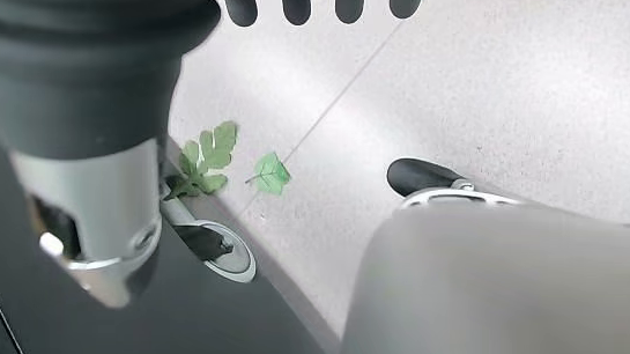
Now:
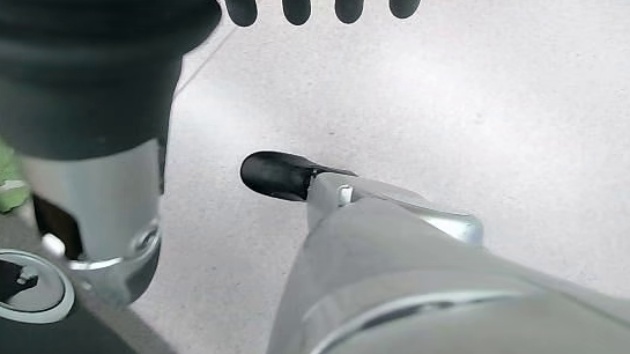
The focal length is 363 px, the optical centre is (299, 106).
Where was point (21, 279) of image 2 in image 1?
[223, 245]
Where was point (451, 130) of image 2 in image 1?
[624, 149]
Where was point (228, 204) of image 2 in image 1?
[375, 206]
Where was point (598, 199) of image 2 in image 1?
out of view
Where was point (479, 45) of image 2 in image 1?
out of view
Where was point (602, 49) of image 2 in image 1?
out of view
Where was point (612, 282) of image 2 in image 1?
out of view
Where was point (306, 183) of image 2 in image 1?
hidden
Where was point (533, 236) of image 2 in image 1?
out of view
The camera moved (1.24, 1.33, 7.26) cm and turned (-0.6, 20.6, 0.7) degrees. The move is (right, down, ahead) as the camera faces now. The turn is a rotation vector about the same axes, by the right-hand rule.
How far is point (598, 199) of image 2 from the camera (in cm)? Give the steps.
Same point in image 1: out of view, so can't triangulate
Depth ≈ 54.0 cm
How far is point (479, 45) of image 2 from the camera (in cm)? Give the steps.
Same point in image 1: out of view, so can't triangulate
Depth ≈ 57.9 cm
